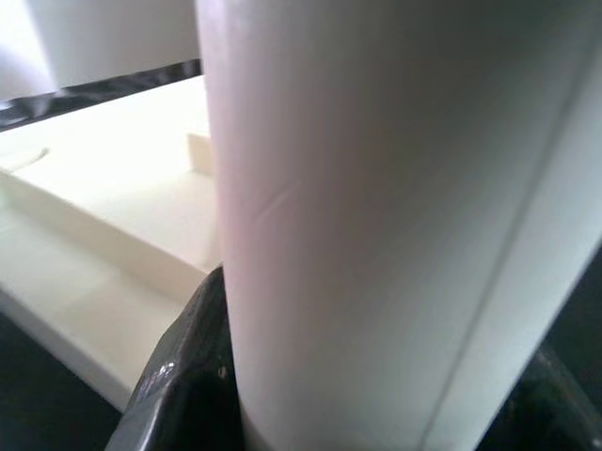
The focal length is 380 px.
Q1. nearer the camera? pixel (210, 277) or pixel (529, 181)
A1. Going with pixel (529, 181).

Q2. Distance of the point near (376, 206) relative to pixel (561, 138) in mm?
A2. Close to 20 millimeters.

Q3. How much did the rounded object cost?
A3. I can't tell its price from the photo.

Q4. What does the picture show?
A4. A smooth, pale cylinder-like object fills much of the view between dark, shiny gripper fingers, with a cream tray-like item with compartments behind it on a dark surface.

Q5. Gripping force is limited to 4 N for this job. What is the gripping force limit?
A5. 4 N

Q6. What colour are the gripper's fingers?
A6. Black

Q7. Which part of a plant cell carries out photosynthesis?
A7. Photosynthesis takes place in the chloroplasts.

